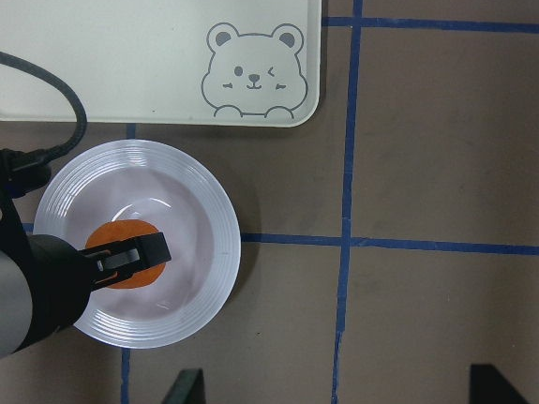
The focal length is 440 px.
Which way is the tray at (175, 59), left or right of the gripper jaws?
left
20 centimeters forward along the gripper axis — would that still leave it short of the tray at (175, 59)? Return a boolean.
True
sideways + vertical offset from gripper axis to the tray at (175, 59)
Left 15.1 centimeters; up 19.6 centimeters
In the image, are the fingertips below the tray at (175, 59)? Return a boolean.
True
